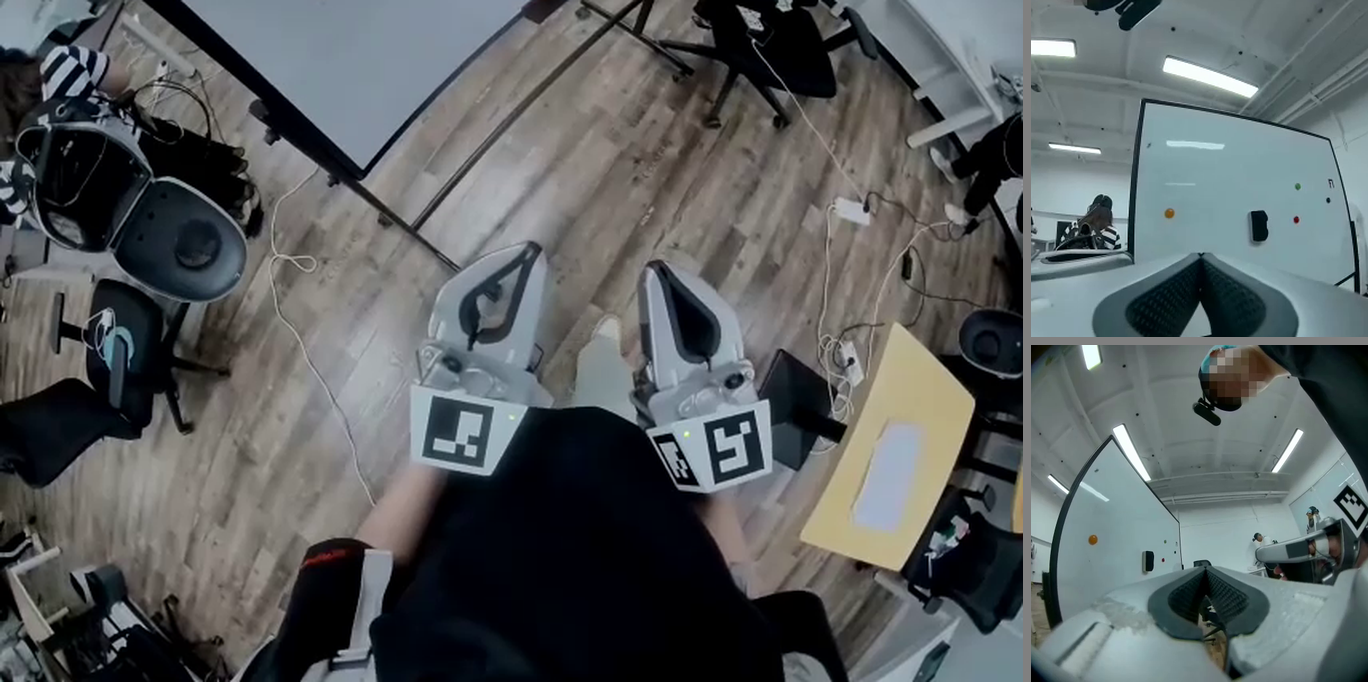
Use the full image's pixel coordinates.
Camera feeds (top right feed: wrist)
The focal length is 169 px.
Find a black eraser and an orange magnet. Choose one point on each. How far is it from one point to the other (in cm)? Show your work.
Black eraser: at (1258, 224), depth ≈ 61.4 cm
Orange magnet: at (1169, 215), depth ≈ 55.9 cm
Difference in the image plane ≈ 33.1 cm
Depth difference = 61.4 - 55.9 = 5.5 cm
Distance = √(difference in the image plane² + depth difference²) = √(33.1² + 5.5²) = 33.6 cm
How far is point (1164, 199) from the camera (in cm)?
57.2
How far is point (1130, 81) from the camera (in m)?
2.70
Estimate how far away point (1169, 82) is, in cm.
296.1
